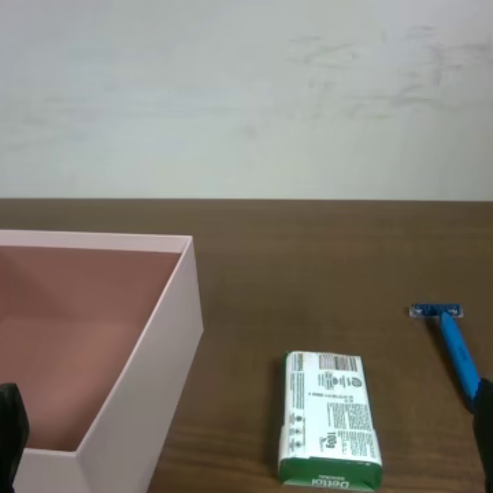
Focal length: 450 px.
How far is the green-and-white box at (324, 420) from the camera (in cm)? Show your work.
True span ~ 5.1 cm
Opposite edges: (284, 418), (371, 423)
Span in pixels = sqrt((371 - 284)**2 + (423 - 418)**2) = 87 px
Distance = focal length * true span / span in pixels = 450 * 5.1 / 87 = 26.4 cm
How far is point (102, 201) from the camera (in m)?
0.652
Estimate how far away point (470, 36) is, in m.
0.503
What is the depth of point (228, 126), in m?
0.591
